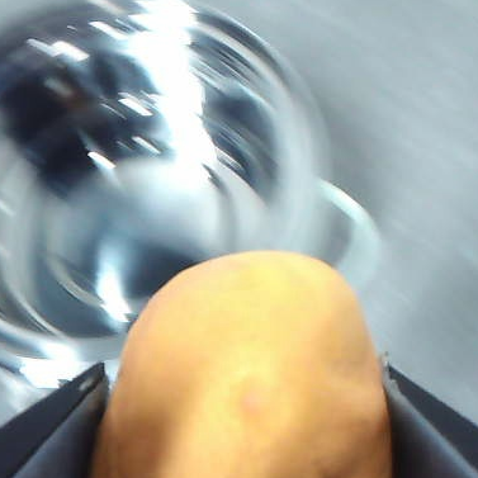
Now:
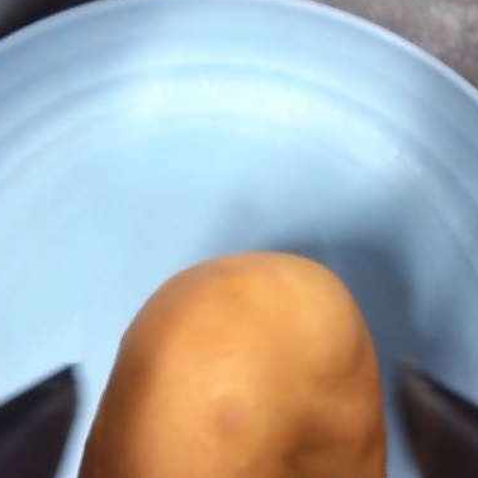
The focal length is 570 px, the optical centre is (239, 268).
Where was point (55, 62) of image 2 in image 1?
hidden
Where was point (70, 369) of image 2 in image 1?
on the gripper
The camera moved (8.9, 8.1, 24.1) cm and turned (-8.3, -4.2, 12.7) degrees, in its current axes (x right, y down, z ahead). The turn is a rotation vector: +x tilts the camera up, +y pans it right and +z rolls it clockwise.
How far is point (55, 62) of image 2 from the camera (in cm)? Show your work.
In image 1: hidden, so can't triangulate
Estimated depth ≈ 15.7 cm
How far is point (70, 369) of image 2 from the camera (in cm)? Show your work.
In image 1: it moves with the camera, so can't triangulate
Estimated depth ≈ 12.2 cm
